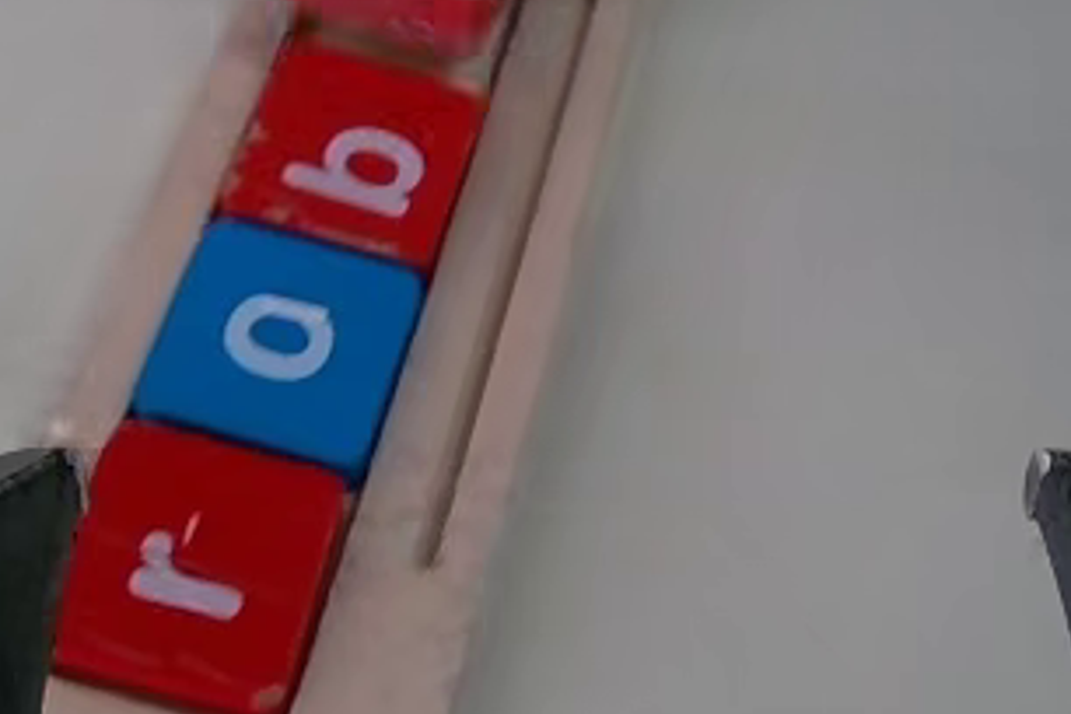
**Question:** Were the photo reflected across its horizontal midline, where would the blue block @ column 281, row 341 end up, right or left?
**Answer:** left

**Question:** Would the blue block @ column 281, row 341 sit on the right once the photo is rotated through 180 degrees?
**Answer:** yes

